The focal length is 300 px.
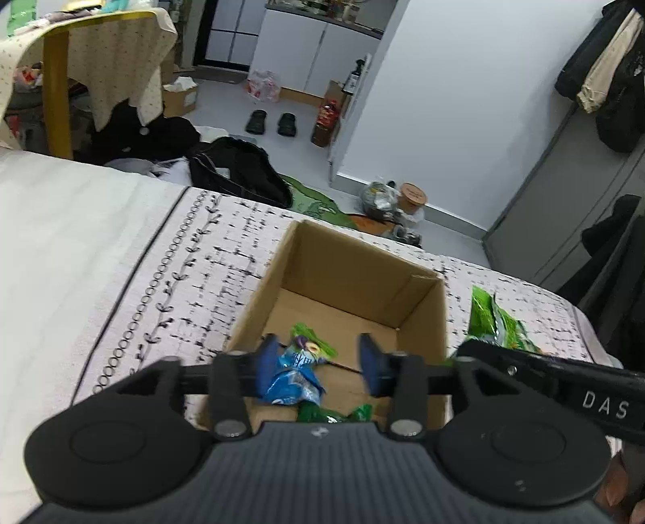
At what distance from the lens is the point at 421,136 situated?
47.10 inches

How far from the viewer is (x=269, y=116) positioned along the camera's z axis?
1.796 metres

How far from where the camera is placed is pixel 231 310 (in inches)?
11.77

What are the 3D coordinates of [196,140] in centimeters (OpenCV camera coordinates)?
(-58.1, -60.6, 125.1)

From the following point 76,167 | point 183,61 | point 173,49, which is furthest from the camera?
point 183,61

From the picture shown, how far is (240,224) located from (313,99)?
2.188 meters

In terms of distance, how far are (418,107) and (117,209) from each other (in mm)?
1196

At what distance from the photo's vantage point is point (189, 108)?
60.64 inches

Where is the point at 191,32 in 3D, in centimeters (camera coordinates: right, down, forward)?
(-123.1, -227.7, 202.0)

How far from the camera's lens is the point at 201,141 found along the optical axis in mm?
1363

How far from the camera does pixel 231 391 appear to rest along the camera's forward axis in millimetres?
75

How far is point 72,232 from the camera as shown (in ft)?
0.947

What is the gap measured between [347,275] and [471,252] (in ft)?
4.567

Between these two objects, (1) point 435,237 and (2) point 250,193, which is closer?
(2) point 250,193

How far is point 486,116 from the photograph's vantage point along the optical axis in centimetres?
106.4

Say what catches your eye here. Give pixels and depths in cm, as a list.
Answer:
- blue packet (292, 379): 23.9 cm

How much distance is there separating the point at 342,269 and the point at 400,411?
0.239 m

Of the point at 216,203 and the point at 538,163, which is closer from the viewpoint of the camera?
the point at 216,203
